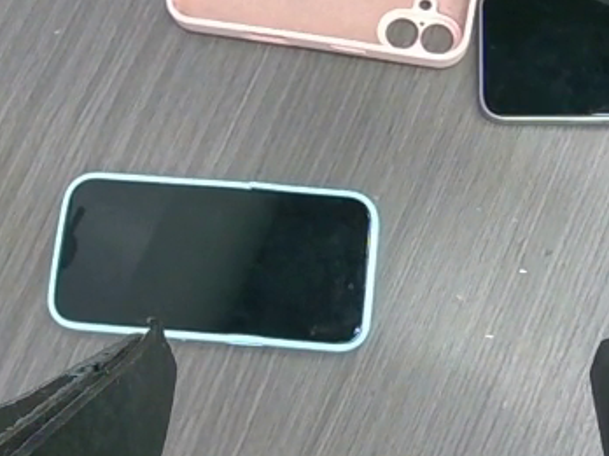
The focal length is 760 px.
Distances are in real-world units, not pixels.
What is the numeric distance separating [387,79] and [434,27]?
0.036 m

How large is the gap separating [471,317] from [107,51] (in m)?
0.227

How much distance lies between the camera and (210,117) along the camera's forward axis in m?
0.387

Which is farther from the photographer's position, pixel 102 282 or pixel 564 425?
pixel 102 282

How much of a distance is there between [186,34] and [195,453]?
0.681 feet

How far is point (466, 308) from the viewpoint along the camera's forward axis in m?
0.350

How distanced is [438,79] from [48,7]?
0.670 feet

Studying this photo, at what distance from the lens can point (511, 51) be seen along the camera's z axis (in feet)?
1.189

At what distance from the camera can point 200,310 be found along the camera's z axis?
35.8 cm

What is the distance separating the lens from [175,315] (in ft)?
1.180

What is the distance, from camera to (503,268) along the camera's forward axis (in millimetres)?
350

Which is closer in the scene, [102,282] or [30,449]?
[30,449]

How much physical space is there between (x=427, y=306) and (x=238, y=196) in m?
0.103

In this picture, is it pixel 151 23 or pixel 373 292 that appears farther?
pixel 151 23

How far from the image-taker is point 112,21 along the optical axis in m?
0.405

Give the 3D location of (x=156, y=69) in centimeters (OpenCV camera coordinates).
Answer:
(-7.2, -8.0, 39.6)

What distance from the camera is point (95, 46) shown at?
40.4 centimetres

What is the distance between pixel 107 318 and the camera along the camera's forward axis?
364 mm

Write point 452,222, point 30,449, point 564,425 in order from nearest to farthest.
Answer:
point 30,449 < point 564,425 < point 452,222

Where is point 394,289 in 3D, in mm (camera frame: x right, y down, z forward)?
(44, 29, 357)

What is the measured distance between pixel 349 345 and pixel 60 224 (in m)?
0.150

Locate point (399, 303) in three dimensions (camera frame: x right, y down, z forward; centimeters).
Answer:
(4.6, 3.6, 35.5)

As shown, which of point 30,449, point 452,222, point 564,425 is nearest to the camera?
point 30,449
